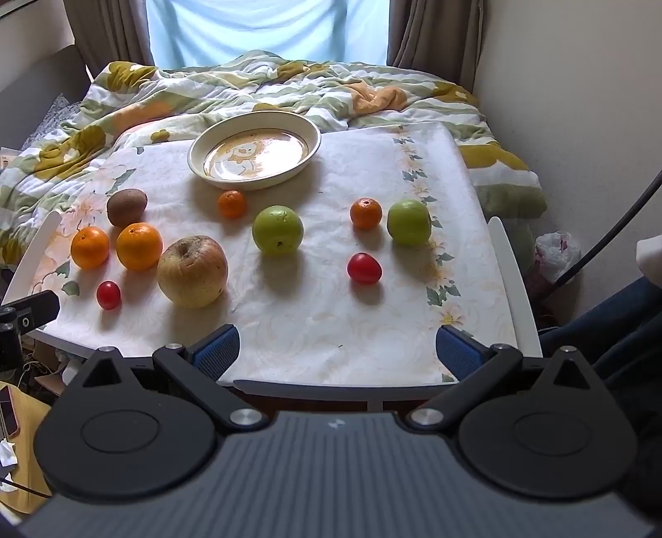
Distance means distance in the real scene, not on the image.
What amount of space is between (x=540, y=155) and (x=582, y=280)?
1.416 feet

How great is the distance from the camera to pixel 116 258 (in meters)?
0.323

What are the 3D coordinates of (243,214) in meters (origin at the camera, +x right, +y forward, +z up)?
(-0.112, 0.364, 0.049)

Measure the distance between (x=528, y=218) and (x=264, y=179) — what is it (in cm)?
57.2

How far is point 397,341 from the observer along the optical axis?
0.899 ft

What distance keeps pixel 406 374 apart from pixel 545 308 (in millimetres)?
780

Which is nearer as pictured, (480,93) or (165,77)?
(165,77)

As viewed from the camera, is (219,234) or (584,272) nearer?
(219,234)

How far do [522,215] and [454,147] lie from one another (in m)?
0.270

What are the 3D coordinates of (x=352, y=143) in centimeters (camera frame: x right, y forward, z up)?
(2.9, 47.2, 17.7)

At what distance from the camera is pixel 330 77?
3.426 feet

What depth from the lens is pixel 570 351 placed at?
0.231 feet

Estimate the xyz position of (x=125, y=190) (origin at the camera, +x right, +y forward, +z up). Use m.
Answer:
(-0.285, 0.344, 0.088)

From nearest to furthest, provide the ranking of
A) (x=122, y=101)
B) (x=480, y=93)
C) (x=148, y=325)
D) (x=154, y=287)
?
(x=148, y=325) < (x=154, y=287) < (x=122, y=101) < (x=480, y=93)

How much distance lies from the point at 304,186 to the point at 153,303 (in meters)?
0.238

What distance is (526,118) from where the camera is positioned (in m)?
0.856

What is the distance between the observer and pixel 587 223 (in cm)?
61.3

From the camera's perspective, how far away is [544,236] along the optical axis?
2.386 ft

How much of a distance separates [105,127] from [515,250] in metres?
1.346

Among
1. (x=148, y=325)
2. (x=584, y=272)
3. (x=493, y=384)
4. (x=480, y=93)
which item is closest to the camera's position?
(x=493, y=384)

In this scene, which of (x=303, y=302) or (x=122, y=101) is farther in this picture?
(x=122, y=101)

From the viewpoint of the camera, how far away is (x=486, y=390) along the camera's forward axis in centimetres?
6.3

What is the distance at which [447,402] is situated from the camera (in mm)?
60
